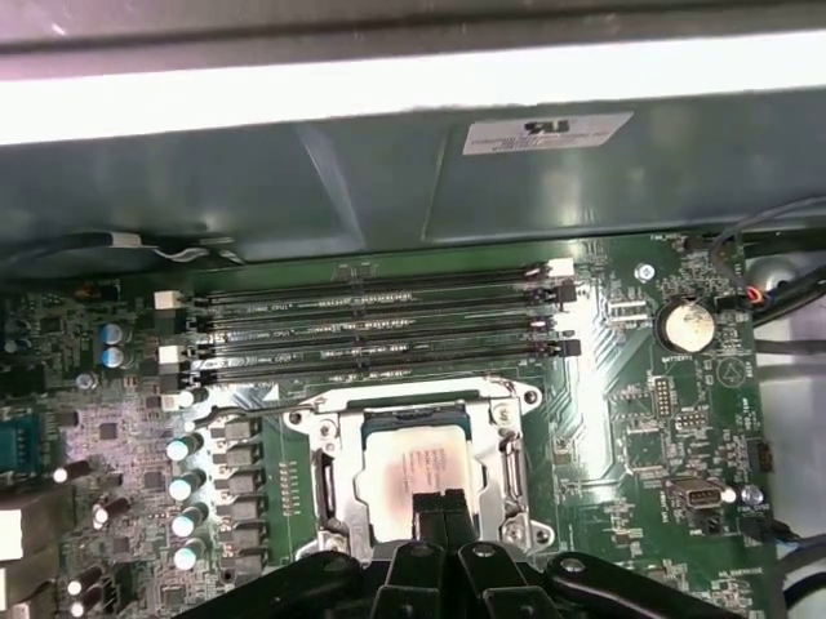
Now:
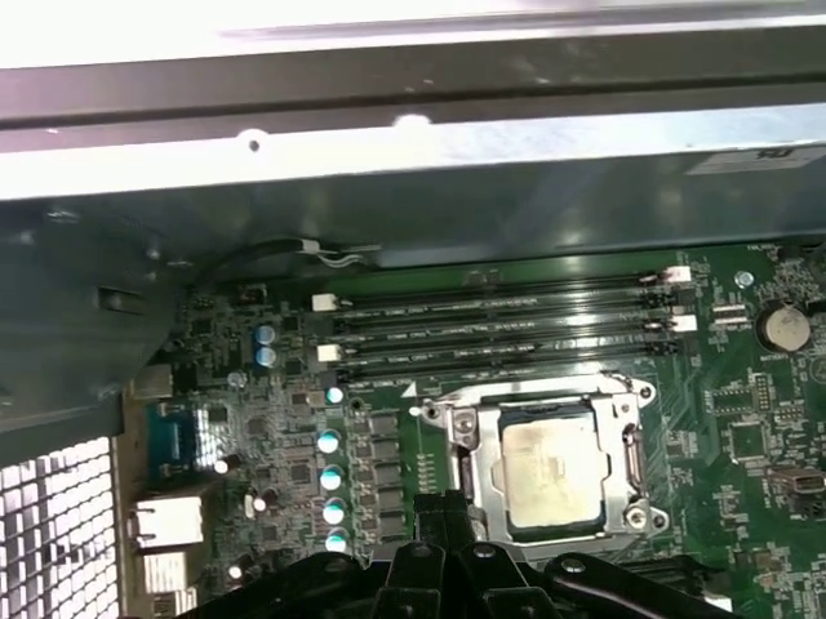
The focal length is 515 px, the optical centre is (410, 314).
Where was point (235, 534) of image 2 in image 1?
[85, 545]
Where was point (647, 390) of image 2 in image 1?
[533, 394]
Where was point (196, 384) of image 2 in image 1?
[45, 387]
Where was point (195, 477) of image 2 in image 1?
[40, 485]
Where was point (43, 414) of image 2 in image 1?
out of view
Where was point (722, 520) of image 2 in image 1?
[613, 535]
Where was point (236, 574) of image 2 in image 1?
[75, 590]
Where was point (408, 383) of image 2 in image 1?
[270, 386]
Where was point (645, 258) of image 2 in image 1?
[533, 249]
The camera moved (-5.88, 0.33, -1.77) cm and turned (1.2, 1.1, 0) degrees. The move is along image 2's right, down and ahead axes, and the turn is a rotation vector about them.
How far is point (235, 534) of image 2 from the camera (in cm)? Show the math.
In image 1: (85, 545)
Lens distortion: small
With the camera's turn undone = (85, 545) rotated by (-1.2, -1.1, 0) degrees = (68, 561)
Disparity in x = 68 - 235 = -167 px
Pixels from centre = 68 - 410 = -342 px
Depth = (focal length * move right - pixels from centre * move ahead) / disparity = (515 * (-5.88) - (-342) * (-1.77)) / (-167) = (-3028.2 - 605.34) / (-167) = -3633.54 / (-167) = 21.8 cm
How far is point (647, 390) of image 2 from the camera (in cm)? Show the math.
In image 1: (533, 394)
Lens distortion: small
With the camera's turn undone = (533, 394) rotated by (-1.2, -1.1, 0) degrees = (523, 405)
Disparity in x = 523 - 647 = -124 px
Pixels from centre = 523 - 410 = 113 px
Depth = (focal length * move right - pixels from centre * move ahead) / disparity = (515 * (-5.88) - 113 * (-1.77)) / (-124) = (-3028.2 - (-200.01)) / (-124) = -2828.19 / (-124) = 22.8 cm
